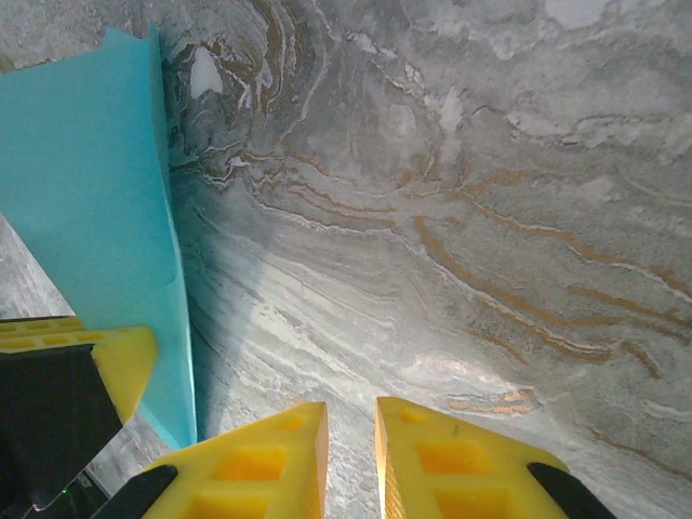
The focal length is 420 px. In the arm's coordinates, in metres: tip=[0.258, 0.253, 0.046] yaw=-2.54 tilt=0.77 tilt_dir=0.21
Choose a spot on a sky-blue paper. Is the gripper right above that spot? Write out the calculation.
Sky-blue paper: pixel (84, 199)
Going straight down, the gripper lands at: (428, 372)
Gap right in the image ≈ -0.131 m
Gap up in the image ≈ 0.048 m
Image right, in the arm's axes = (cos(yaw), sin(yaw)) = (cos(-2.54), sin(-2.54)) = (-0.824, -0.566)
Image up, in the arm's axes = (-sin(yaw), cos(yaw)) = (0.566, -0.824)
Move = gap right * image right + gap up * image up = -0.131 * (-0.824, -0.566) + 0.048 * (0.566, -0.824) = (0.135, 0.035) m
New position = tip + move = (0.258, 0.253) + (0.135, 0.035) = (0.393, 0.288) m
Distance to move = sqrt(0.135^2 + 0.035^2) = 0.139 m
Lined up (within 0.02 m)? 0.139 >= 0.02, so no
